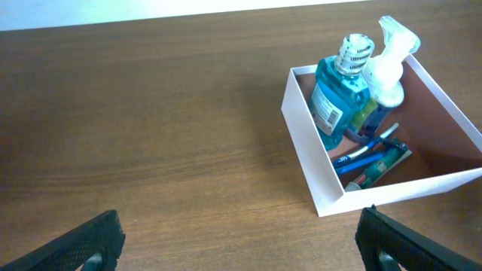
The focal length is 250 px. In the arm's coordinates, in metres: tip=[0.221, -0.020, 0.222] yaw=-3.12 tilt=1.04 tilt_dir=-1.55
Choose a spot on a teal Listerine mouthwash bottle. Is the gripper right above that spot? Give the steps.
Teal Listerine mouthwash bottle: at (340, 96)
Spot straight below the gripper: below the image
Error right in the image ≈ 0.119 m
Error up in the image ≈ 0.174 m
Image right, in the arm's axes = (cos(yaw), sin(yaw)) = (cos(-3.12), sin(-3.12)) = (-1.000, -0.022)
Image up, in the arm's axes = (-sin(yaw), cos(yaw)) = (0.022, -1.000)
Move = error right · image right + error up · image up = 0.119 · (-1.000, -0.022) + 0.174 · (0.022, -1.000) = (-0.115, -0.177) m
Target = tip + move = (0.221, -0.020) + (-0.115, -0.177) = (0.106, -0.197) m
Distance to move = √((-0.115)² + (-0.177)²) = 0.211 m
Lined up (within 0.02 m)? 0.211 ≥ 0.02, so no
